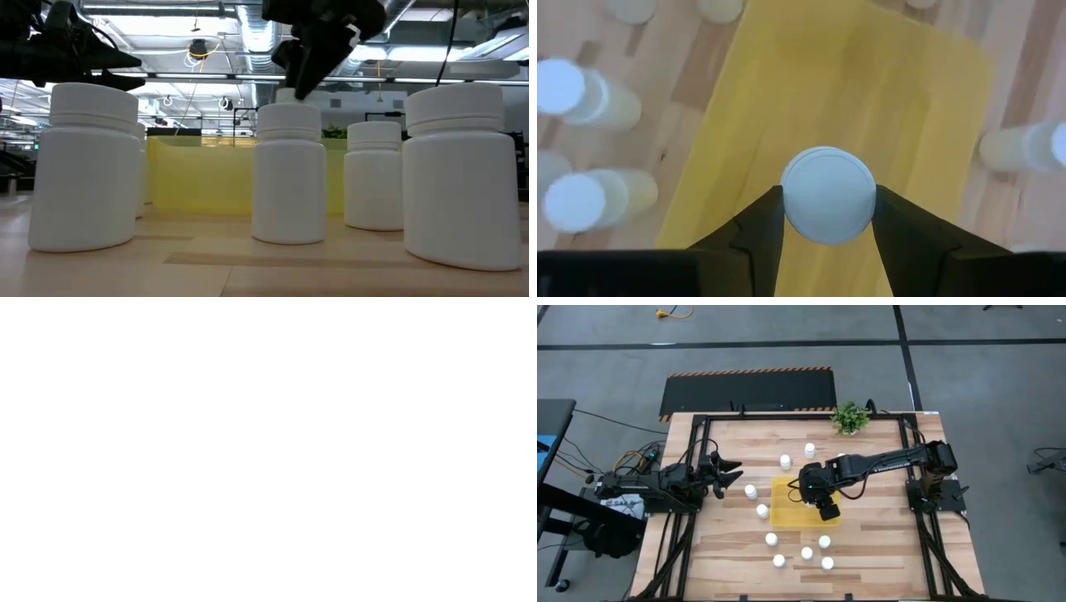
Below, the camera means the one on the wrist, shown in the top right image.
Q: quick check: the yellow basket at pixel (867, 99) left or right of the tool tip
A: Right
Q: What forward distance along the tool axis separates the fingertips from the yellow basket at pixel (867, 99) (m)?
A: About 0.160 m
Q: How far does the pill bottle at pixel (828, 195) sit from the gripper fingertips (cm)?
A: About 0.9 cm
